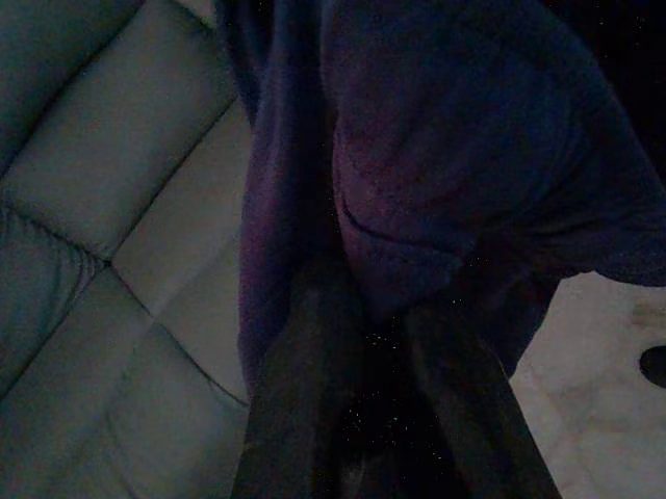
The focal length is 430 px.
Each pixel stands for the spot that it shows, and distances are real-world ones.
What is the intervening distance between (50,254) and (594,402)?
3.077 feet

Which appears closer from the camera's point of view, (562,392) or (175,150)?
(562,392)

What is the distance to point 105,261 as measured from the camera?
0.790 m

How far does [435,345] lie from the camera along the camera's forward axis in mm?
63

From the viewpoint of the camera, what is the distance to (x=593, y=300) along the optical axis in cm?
67.3

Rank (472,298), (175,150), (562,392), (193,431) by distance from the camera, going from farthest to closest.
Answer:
1. (175,150)
2. (562,392)
3. (193,431)
4. (472,298)

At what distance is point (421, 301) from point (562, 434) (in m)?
0.682

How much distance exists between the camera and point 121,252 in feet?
2.504

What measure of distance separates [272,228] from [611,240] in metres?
0.063

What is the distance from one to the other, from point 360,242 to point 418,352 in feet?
0.065

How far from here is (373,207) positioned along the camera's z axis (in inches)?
2.54

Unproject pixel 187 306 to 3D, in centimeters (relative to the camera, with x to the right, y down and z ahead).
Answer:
(-21.0, 8.0, 57.9)

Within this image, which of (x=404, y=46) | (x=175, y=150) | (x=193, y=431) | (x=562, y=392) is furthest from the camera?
(x=175, y=150)

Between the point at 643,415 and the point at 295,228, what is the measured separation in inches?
27.40

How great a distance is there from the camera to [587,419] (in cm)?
60.7

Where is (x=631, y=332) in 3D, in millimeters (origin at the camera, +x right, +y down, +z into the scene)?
(438, 126, 628)

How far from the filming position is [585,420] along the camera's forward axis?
1.994ft

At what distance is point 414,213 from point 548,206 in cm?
2.3

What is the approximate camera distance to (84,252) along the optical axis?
0.782m

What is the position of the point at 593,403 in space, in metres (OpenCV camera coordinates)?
(0.372, 0.228, 0.612)

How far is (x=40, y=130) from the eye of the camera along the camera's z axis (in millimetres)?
772

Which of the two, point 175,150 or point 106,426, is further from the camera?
point 175,150

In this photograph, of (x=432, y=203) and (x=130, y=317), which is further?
(x=130, y=317)
